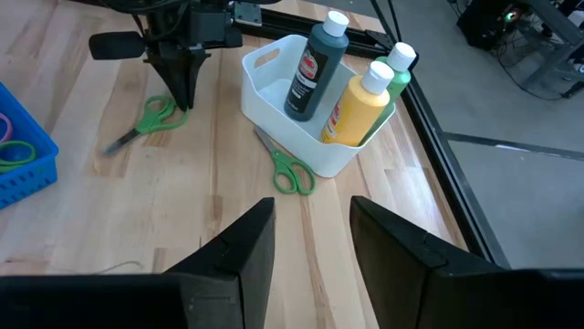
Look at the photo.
Question: What is the length of the yellow bottle at (363, 100) at its widest or tallest, whichever is longer (mm)?
Answer: 101 millimeters

Question: Find the true width of the yellow bottle at (363, 100). Use mm.
Answer: 45 millimeters

